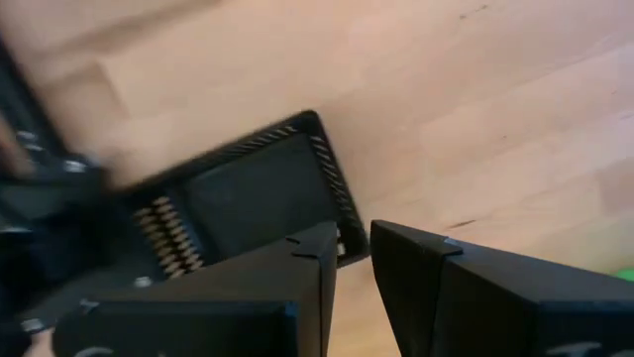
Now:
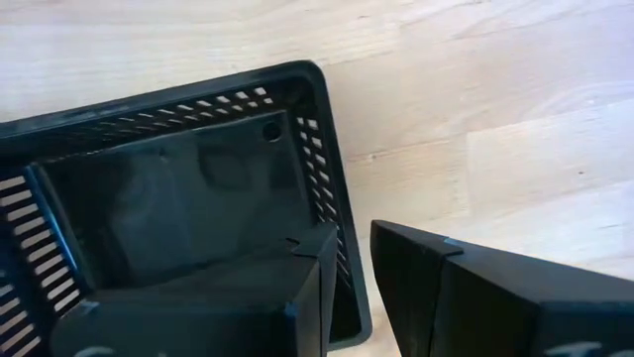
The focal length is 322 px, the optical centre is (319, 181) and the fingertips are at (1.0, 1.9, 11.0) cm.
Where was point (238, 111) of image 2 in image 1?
[277, 139]
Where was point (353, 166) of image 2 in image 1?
[350, 160]
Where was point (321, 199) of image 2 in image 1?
[336, 189]
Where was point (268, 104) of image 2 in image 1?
[295, 132]
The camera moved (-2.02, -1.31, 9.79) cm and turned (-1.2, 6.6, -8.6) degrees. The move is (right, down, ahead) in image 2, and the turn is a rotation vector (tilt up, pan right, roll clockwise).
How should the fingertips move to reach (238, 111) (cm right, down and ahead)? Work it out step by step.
Match in image 1: (277, 139)
Lens distortion: small
Without the rotation = (277, 139) rotated by (1.2, -6.6, 8.6) degrees = (246, 122)
Shift in y = 122 - 111 = 11 px
Pixels from centre = 122 - 181 = -59 px
Depth = (focal length * move down - pixels from centre * move ahead) / shift = (322 * (-1.31) - (-59) * 9.79) / 11 = (-421.82 - (-577.61)) / 11 = 155.79 / 11 = 14.2 cm
Right of the camera = (x - centre x) * depth / focal length = (238 - 319) * 14.2 / 322 = -3.6 cm
Down from the camera = (y - centre y) * depth / focal length = (111 - 181) * 14.2 / 322 = -3.1 cm
Offset = (right, down, depth) - fingertips = (-3.6, -3.1, 14.2) - (1.0, 1.9, 11.0) = (-4.6, -5.0, 3.2) cm
If I closed now, would that point be between the fingertips? no
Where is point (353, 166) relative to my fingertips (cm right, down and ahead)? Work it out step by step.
Match in image 1: (350, 160)
Lens distortion: small
Without the rotation = (350, 160) rotated by (1.2, -6.6, 8.6) degrees = (316, 155)
Shift in x = 316 - 353 = -37 px
Pixels from centre = 316 - 319 = -3 px
Depth = (focal length * move right - pixels from centre * move ahead) / shift = (322 * (-2.02) - (-3) * 9.79) / (-37) = (-650.44 - (-29.37)) / (-37) = -621.07 / (-37) = 16.8 cm
Right of the camera = (x - centre x) * depth / focal length = (353 - 319) * 16.8 / 322 = 1.8 cm
Down from the camera = (y - centre y) * depth / focal length = (166 - 181) * 16.8 / 322 = -0.8 cm
Offset = (right, down, depth) - fingertips = (1.8, -0.8, 16.8) - (1.0, 1.9, 11.0) = (0.8, -2.7, 5.8) cm
If I closed now, would that point be between the fingertips? no
